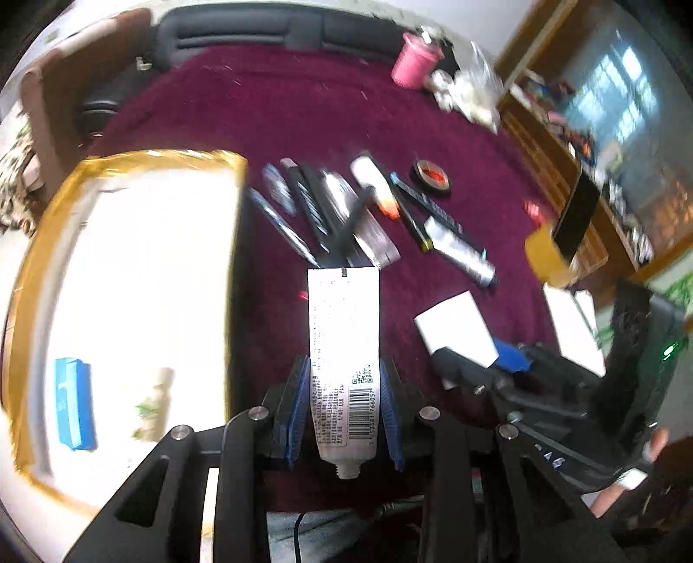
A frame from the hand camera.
1. Estimate the camera's range to pixel (144, 155). In inches, please. Roughly is fine. Return JSON.
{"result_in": 7}
2. Estimate the camera's range to pixel (476, 209). In inches, please. Roughly is fine. Return JSON.
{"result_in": 13}
3. Estimate the camera's range to pixel (153, 147). In inches, please. Roughly is fine. Return JSON.
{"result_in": 9}
4. Estimate the camera's range to pixel (482, 275). In inches, please. Roughly is fine. Return JSON.
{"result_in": 10}
5. Estimate the camera's range to pixel (138, 351). In inches, please. Roughly is fine. Return JSON.
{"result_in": 6}
